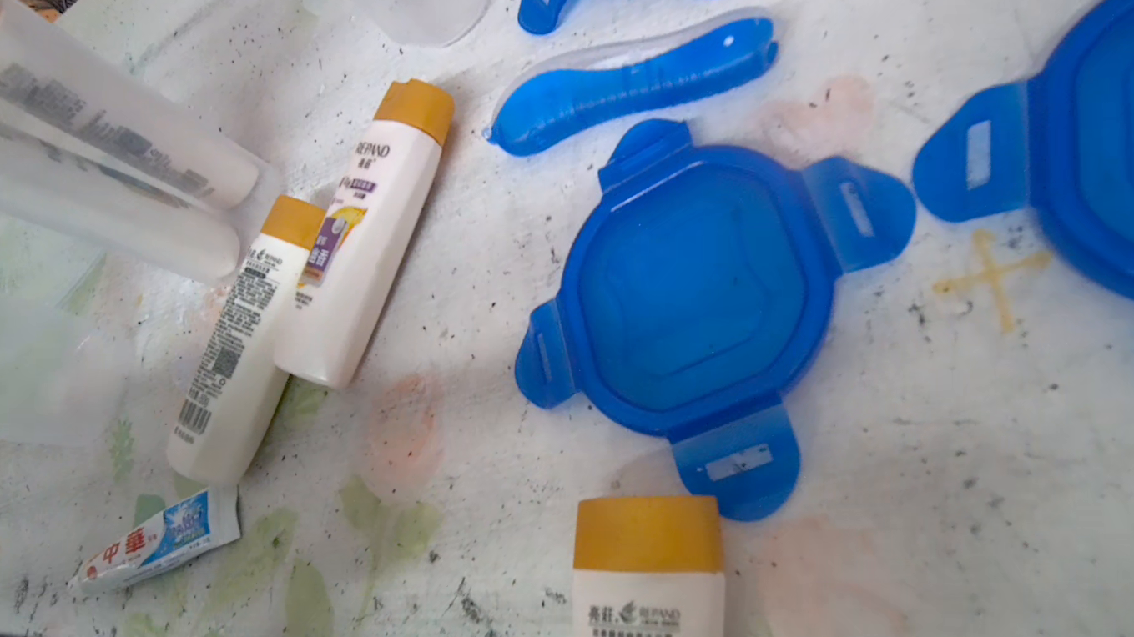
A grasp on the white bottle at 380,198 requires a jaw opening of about 3.3 cm.
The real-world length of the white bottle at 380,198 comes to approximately 11.8 cm.
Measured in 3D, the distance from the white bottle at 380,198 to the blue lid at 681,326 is 13.0 cm.
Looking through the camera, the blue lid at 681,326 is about 16.9 cm away.
